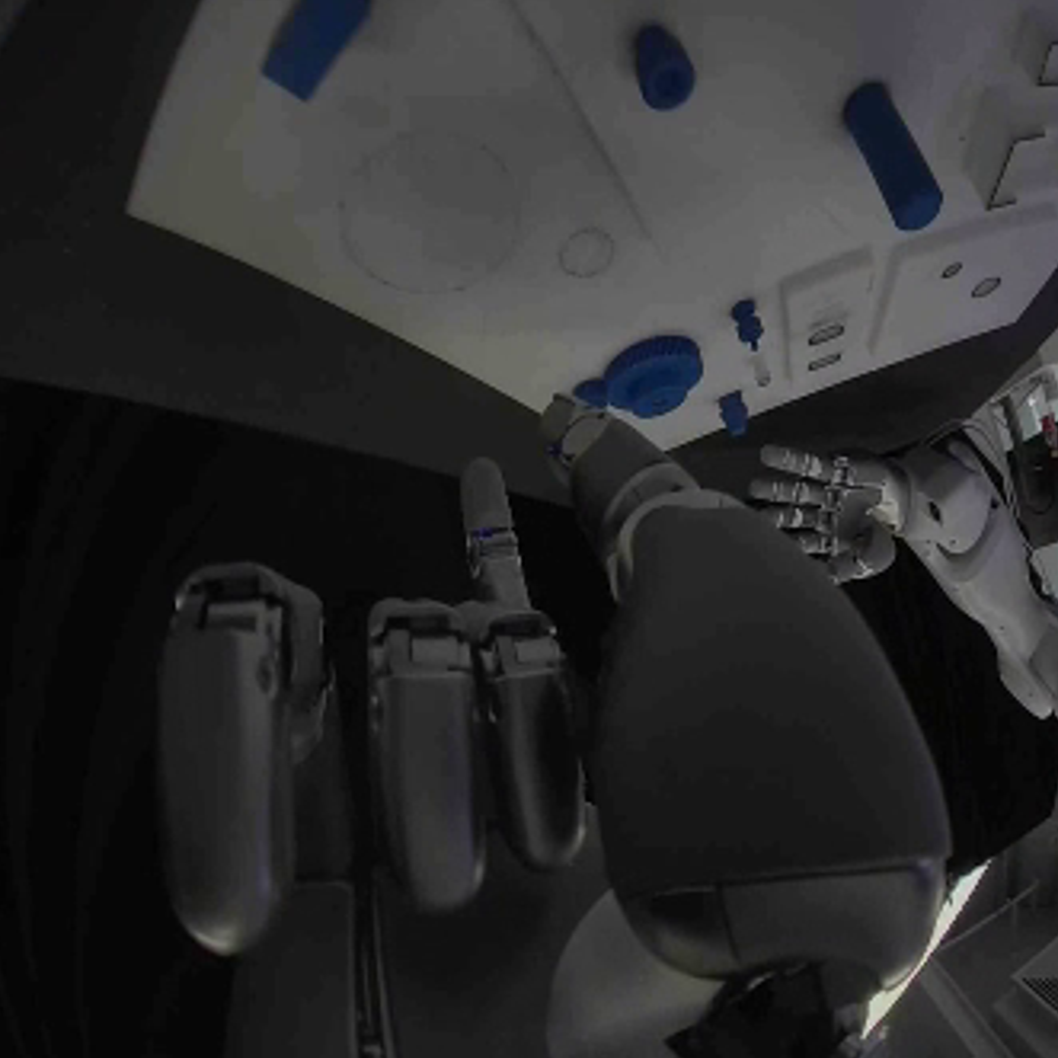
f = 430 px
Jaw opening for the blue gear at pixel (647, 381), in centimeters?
5.7
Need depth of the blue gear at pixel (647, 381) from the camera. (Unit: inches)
9.6
